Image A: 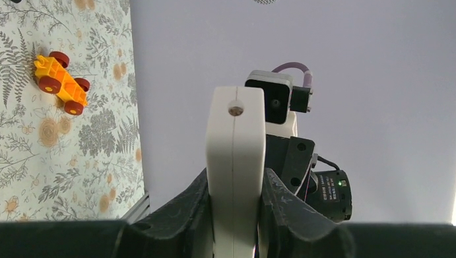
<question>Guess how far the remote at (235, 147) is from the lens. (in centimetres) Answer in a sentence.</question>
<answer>The camera sees the remote at (235, 147) at a depth of 9.4 centimetres.</answer>
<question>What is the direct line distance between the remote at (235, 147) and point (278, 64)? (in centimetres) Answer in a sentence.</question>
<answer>The direct distance between the remote at (235, 147) and point (278, 64) works out to 73.8 centimetres.</answer>
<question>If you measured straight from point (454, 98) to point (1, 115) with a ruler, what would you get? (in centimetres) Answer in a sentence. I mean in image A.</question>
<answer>The straight-line distance between point (454, 98) and point (1, 115) is 100.5 centimetres.</answer>
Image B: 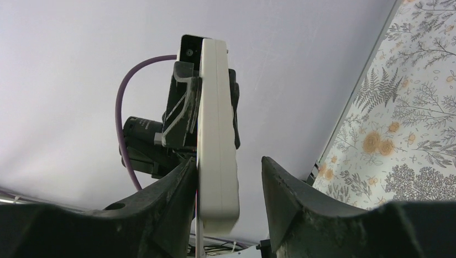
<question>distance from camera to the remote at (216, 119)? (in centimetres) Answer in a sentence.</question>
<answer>The remote at (216, 119) lies at roughly 14.2 centimetres from the camera.</answer>
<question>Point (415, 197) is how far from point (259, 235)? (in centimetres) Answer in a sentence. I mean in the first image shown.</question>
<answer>The Euclidean distance from point (259, 235) to point (415, 197) measures 89.6 centimetres.</answer>
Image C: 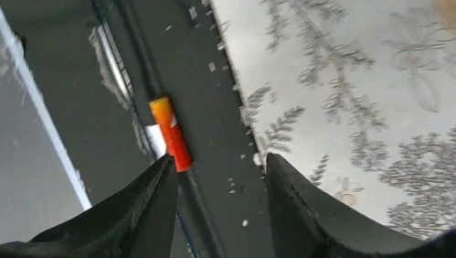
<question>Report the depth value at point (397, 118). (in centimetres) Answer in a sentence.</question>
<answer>Measured from the camera, point (397, 118) is 18.9 centimetres away.</answer>
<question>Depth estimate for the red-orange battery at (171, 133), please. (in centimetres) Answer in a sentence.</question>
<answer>Looking through the camera, the red-orange battery at (171, 133) is about 21.7 centimetres away.</answer>
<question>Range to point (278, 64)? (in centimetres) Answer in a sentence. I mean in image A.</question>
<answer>Measured from the camera, point (278, 64) is 79.5 centimetres away.</answer>
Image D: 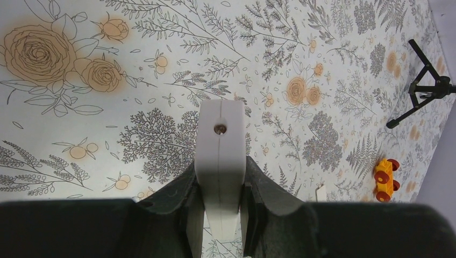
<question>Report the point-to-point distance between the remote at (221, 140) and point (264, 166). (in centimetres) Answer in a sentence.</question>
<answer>Measured point to point, the remote at (221, 140) and point (264, 166) are 23.5 centimetres apart.</answer>
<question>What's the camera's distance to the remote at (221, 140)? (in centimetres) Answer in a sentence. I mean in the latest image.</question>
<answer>From the lens, the remote at (221, 140) is about 9.2 centimetres away.</answer>
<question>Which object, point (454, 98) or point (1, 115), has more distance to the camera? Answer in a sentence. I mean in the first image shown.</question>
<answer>When point (454, 98) and point (1, 115) are compared by camera distance, the farther is point (454, 98).</answer>
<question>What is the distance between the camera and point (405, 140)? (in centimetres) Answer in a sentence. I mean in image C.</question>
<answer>Looking through the camera, point (405, 140) is about 19.2 centimetres away.</answer>
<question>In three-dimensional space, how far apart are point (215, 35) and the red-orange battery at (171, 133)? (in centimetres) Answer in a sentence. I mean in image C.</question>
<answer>Point (215, 35) and the red-orange battery at (171, 133) are 5.9 centimetres apart.</answer>
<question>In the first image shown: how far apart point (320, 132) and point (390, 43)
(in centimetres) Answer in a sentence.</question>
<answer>A string stretched from point (320, 132) to point (390, 43) would measure 30.9 centimetres.</answer>
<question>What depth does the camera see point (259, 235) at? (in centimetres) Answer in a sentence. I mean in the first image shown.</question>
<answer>The camera is separated from point (259, 235) by 12.0 centimetres.</answer>
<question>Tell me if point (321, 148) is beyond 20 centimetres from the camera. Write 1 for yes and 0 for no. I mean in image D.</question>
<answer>1</answer>
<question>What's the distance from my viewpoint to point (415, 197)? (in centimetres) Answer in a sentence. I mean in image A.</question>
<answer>Point (415, 197) sits 80.9 centimetres from the camera.</answer>
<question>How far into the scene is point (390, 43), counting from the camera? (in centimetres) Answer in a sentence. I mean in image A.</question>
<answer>Relative to the camera, point (390, 43) sits at a depth of 76.0 centimetres.</answer>
